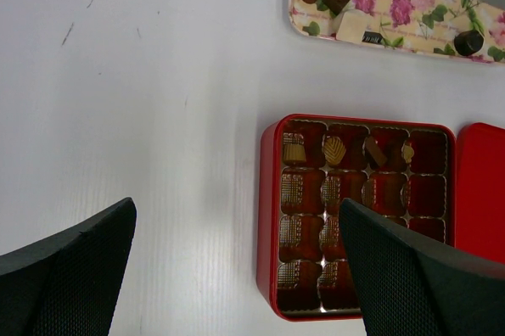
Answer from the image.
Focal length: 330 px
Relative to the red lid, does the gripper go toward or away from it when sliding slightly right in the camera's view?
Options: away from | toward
toward
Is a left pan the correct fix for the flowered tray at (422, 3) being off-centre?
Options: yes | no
no
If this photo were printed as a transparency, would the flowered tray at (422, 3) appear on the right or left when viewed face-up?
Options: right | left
right
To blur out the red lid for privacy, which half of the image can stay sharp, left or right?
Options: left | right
left
